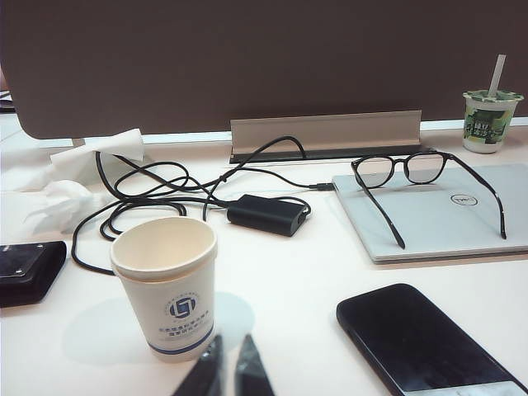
Lengthwise, the paper cup comes in at around 4.3 in.
Between the paper cup and the phone, the greater distance from the camera belongs to the phone.
Width-wise, the paper cup comes in at 2.4 in.
Between the paper cup at [169, 285] and the phone at [425, 341], the distance is 7.7 in.
